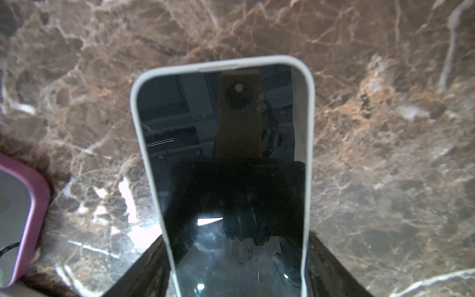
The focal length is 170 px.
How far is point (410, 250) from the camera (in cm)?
10.2
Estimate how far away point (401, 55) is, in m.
0.074
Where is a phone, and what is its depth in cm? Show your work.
Pixel: (218, 201)
Opposite edges: (148, 177), (310, 175)
Apparent size = sqrt((310 - 148)^2 + (177 - 175)^2) = 162 px
Actual size ≈ 7.3 cm
Distance from the camera = focal length * actual size / apparent size = 170 * 7.3 / 162 = 7.7 cm
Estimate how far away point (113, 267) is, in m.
0.102
